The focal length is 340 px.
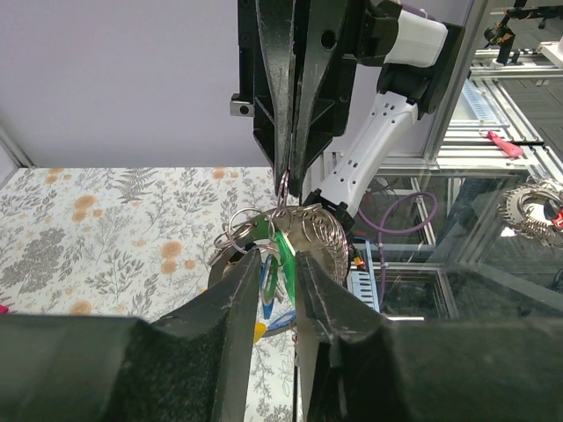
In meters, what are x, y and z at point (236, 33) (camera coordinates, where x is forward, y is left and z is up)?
(0.646, 0.090, 0.346)

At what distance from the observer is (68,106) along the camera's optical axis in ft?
2.532

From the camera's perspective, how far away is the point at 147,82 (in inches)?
28.45

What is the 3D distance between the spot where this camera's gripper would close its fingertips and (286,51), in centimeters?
10.2

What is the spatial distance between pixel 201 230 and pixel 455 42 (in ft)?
1.729

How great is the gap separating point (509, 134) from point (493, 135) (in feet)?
0.170

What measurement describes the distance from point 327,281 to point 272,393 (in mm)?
437

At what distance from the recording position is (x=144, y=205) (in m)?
0.737

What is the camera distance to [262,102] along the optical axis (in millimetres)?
207

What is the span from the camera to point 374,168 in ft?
1.692

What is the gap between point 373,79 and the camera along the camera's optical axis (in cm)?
70.4

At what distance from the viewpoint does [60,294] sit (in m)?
0.595

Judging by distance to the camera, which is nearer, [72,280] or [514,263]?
[72,280]

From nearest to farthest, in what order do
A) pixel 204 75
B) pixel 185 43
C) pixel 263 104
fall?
pixel 263 104, pixel 185 43, pixel 204 75

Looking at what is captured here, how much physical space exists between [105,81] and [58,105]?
0.473 feet

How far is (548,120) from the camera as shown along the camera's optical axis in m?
0.940

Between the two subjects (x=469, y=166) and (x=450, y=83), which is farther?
(x=469, y=166)

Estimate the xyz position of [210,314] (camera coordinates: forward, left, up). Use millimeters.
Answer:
(79, 17, -23)

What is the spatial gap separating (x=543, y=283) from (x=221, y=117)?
2.440 ft

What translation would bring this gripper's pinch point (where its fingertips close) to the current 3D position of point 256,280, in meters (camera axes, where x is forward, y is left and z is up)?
(-0.027, 0.006, -0.004)

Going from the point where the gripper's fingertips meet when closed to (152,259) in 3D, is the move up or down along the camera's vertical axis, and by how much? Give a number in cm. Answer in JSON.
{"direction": "down", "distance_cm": 6.4}

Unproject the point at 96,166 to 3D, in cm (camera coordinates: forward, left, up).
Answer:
(89.5, 49.4, 12.9)

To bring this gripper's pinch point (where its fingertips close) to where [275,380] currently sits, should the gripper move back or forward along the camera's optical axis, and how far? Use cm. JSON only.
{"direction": "forward", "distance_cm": 33.8}

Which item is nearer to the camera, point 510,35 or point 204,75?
point 204,75

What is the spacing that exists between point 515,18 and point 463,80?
0.531 meters

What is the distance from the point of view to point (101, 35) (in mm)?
655

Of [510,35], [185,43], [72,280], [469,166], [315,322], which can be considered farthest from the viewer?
[510,35]
